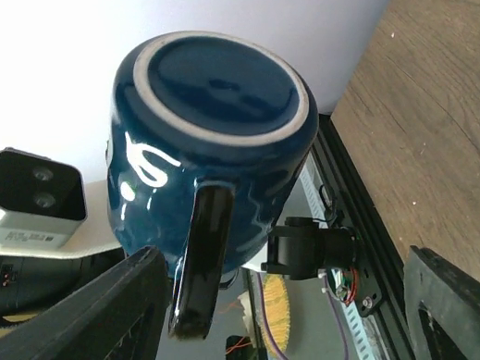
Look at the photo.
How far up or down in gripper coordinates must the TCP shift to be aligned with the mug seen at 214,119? up by 0.022 m
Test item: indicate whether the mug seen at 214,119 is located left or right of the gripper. left
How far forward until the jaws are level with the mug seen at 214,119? 0.050 m
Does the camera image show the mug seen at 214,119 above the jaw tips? yes
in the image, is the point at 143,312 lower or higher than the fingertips lower
